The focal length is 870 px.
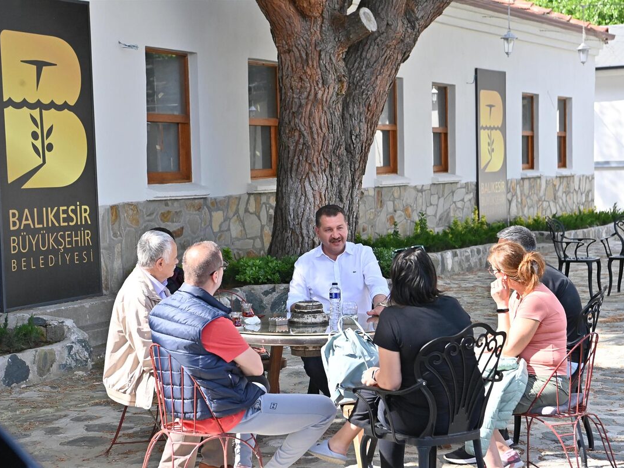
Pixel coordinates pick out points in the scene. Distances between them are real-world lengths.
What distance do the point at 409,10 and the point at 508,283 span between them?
5473 millimetres

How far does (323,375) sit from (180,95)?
5614 millimetres

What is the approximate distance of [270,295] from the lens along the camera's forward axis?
9025mm

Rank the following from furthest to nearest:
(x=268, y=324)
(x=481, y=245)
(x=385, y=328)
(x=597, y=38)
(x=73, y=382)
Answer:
(x=597, y=38), (x=481, y=245), (x=73, y=382), (x=268, y=324), (x=385, y=328)

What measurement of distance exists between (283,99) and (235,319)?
15.1ft

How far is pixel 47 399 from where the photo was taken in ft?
20.8

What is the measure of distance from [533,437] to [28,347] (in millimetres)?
4014

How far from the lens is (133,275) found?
465 cm

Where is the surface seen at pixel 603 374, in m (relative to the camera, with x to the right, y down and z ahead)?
(2.32, 1.12, 6.90)

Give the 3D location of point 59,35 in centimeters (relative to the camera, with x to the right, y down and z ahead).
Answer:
(-238, -186, 818)

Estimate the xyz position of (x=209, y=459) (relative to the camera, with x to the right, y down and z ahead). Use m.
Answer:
(-0.51, 1.12, 4.32)

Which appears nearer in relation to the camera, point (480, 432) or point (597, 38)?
point (480, 432)

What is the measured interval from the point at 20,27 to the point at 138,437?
4285mm

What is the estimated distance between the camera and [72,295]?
8354 millimetres

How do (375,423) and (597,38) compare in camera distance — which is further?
(597,38)

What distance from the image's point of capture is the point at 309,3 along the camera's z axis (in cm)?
850

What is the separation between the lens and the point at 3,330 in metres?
7.05

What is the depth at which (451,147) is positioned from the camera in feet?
49.2

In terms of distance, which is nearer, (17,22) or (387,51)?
(17,22)

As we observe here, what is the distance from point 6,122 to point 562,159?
14.1m

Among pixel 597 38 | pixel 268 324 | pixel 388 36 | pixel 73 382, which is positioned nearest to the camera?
pixel 268 324

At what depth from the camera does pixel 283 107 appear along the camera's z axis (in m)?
9.28

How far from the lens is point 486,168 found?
15.6 m
